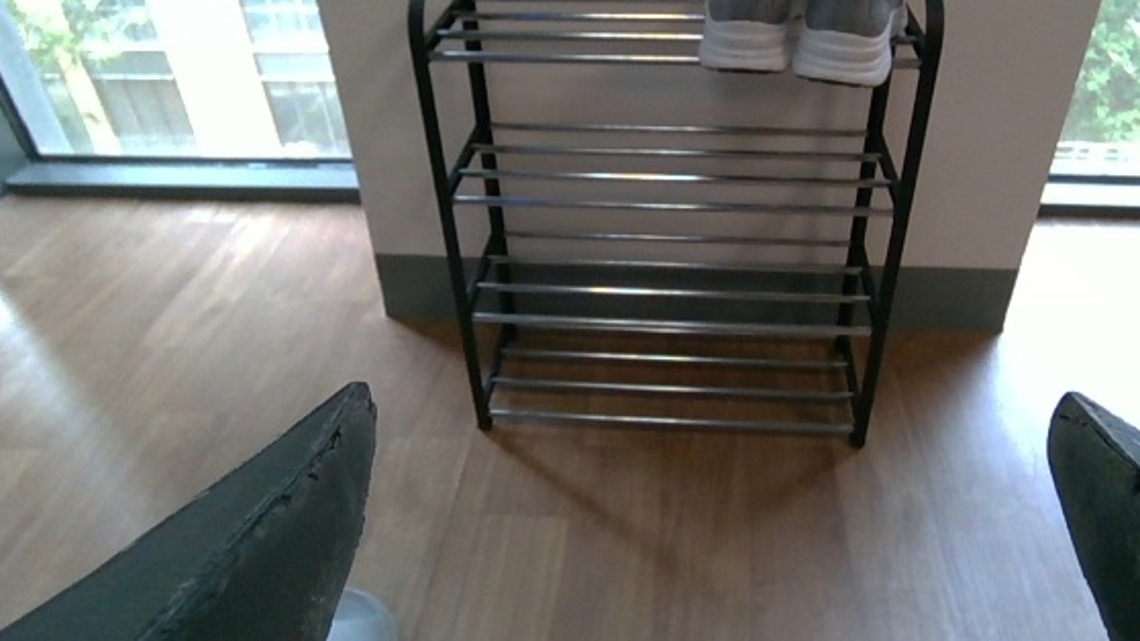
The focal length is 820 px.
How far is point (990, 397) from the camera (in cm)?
104.2
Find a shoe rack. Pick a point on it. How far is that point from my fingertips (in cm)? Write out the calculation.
Where the fingertips would meet: pixel (710, 412), depth ≈ 10.0 cm
Shoe rack: pixel (680, 250), depth ≈ 119.0 cm
Ahead = object depth - fingertip depth = 119.0 - 10.0 = 109.0 cm
Right of the fingertips ≈ 4.0 cm
Down from the fingertips ≈ 0.7 cm
Total distance = √(ahead² + right² + down²) = √(109.0² + 4.0² + 0.7²) = 109.1 cm
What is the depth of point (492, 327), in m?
1.18
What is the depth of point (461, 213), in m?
1.17
